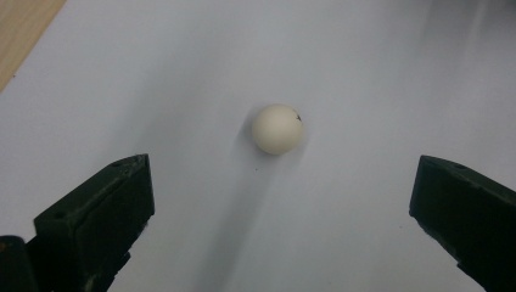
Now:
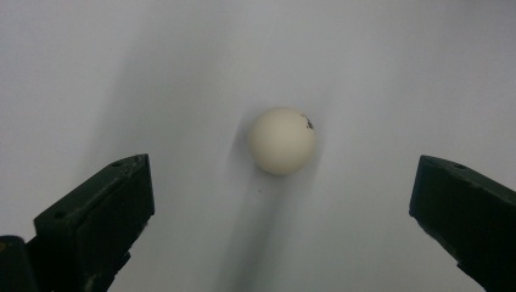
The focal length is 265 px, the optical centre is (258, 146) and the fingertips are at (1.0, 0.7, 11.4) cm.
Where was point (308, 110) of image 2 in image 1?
[299, 106]
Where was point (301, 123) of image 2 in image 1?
[291, 116]
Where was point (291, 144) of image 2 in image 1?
[283, 129]
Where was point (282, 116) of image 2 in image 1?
[278, 110]
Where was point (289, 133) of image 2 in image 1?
[282, 123]
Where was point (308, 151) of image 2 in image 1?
[296, 136]
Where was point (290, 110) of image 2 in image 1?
[284, 106]
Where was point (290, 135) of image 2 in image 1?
[282, 125]
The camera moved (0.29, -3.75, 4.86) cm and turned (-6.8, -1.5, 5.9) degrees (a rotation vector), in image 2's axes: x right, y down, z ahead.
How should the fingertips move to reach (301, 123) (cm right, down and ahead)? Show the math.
Match in image 1: (291, 116)
Lens distortion: small
With the camera's turn undone = (291, 116) rotated by (6.8, 1.5, -5.9) degrees = (294, 80)
Shift in y = 80 - 123 = -43 px
Pixels from centre = 80 - 146 = -66 px
Depth = (focal length * move down - pixels from centre * move ahead) / shift = (265 * (-3.75) - (-66) * 4.86) / (-43) = (-993.75 - (-320.76)) / (-43) = -672.99 / (-43) = 15.7 cm
Right of the camera = (x - centre x) * depth / focal length = (301 - 258) * 15.7 / 265 = 2.5 cm
Down from the camera = (y - centre y) * depth / focal length = (123 - 146) * 15.7 / 265 = -1.4 cm
From the fingertips = (right, down, depth) - fingertips = (2.5, -1.4, 15.7) - (1.0, 0.7, 11.4) = (1.5, -2.1, 4.3) cm
Would the fingertips close on that exact spot? no
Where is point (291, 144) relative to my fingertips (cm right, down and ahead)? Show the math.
Match in image 1: (283, 129)
Lens distortion: small
With the camera's turn undone = (283, 129) rotated by (6.8, 1.5, -5.9) degrees = (287, 94)
Shift in y = 94 - 144 = -50 px
Pixels from centre = 94 - 146 = -52 px
Depth = (focal length * move down - pixels from centre * move ahead) / shift = (265 * (-3.75) - (-52) * 4.86) / (-50) = (-993.75 - (-252.72)) / (-50) = -741.03 / (-50) = 14.8 cm
Right of the camera = (x - centre x) * depth / focal length = (291 - 258) * 14.8 / 265 = 1.8 cm
Down from the camera = (y - centre y) * depth / focal length = (144 - 146) * 14.8 / 265 = -0.1 cm
From the fingertips = (right, down, depth) - fingertips = (1.8, -0.1, 14.8) - (1.0, 0.7, 11.4) = (0.8, -0.8, 3.4) cm
Would the fingertips close on that exact spot? no
